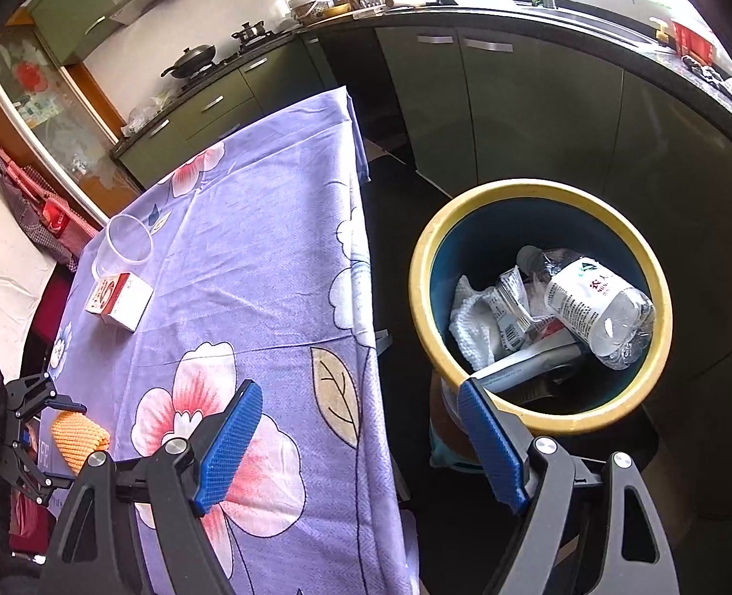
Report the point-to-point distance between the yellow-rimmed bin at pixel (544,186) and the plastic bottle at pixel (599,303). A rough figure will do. It comes to 13 cm.
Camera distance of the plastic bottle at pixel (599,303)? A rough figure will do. 18 cm, roughly.
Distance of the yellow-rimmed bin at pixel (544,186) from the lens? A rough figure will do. Estimated at 25 cm.
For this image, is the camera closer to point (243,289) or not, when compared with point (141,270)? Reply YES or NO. YES
